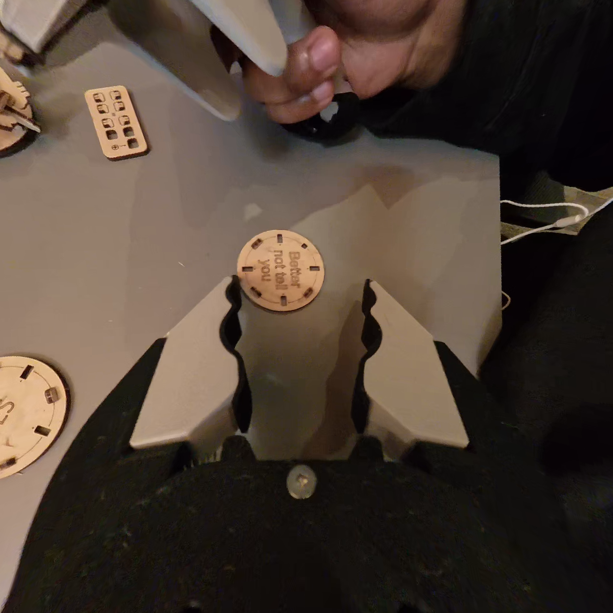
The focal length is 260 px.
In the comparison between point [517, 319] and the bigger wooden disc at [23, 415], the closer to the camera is the bigger wooden disc at [23, 415].
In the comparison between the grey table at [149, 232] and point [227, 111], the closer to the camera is point [227, 111].
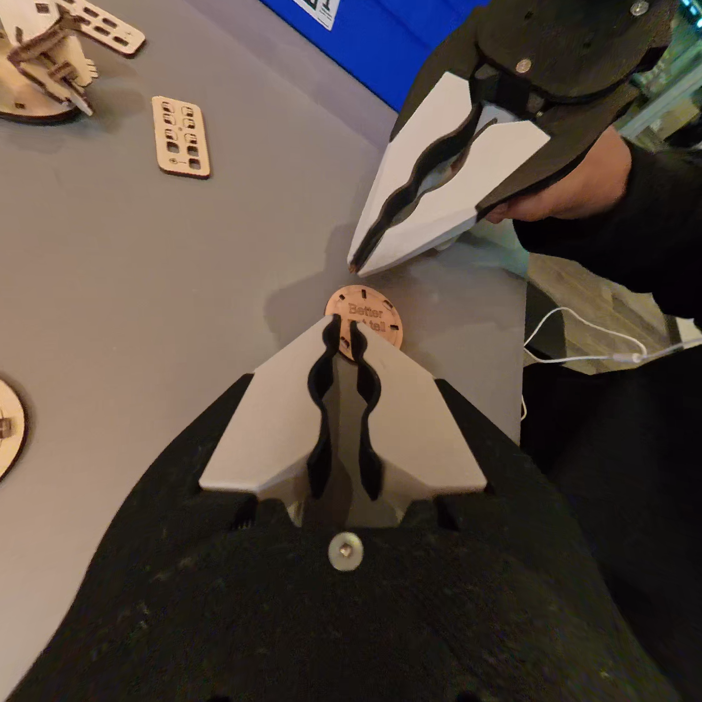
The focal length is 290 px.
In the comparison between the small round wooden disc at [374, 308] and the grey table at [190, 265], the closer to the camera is the grey table.
